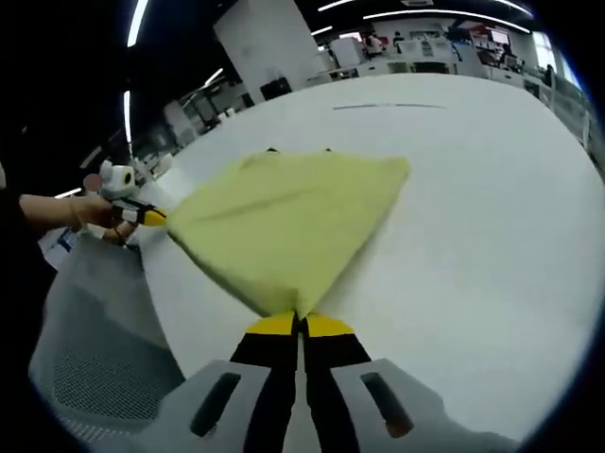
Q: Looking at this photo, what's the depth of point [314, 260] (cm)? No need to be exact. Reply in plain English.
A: That's 15 cm.
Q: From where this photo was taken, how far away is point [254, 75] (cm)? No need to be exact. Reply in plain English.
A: I'd say 249 cm.
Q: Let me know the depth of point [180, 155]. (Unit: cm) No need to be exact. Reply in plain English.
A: Estimated at 124 cm.
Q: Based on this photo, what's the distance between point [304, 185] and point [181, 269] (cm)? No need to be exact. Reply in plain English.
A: Somewhere around 20 cm.
